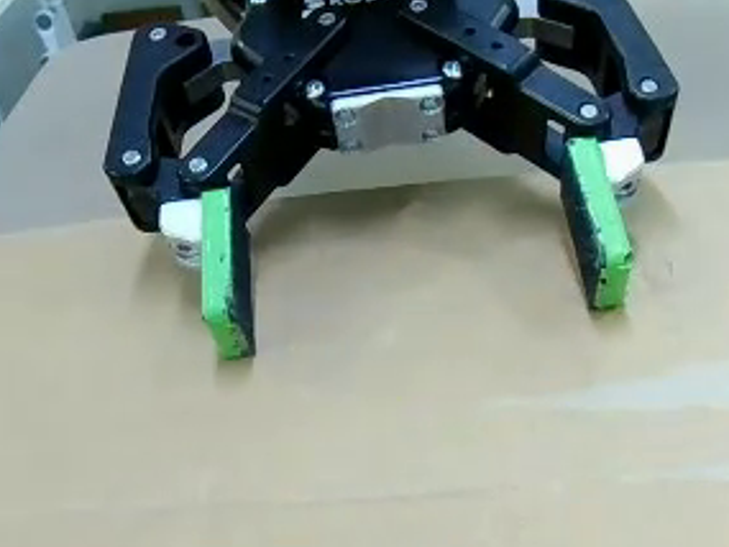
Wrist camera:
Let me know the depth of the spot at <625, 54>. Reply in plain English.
27.0 cm, roughly.
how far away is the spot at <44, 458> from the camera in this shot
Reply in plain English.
Somewhere near 21.5 cm.
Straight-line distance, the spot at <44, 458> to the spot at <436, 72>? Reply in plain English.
It comes to 14.8 cm.
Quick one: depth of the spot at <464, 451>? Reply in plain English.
20.3 cm, roughly.
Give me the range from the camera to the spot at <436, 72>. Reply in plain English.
Close to 25.8 cm.
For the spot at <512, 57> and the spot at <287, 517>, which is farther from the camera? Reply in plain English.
The spot at <512, 57> is further.
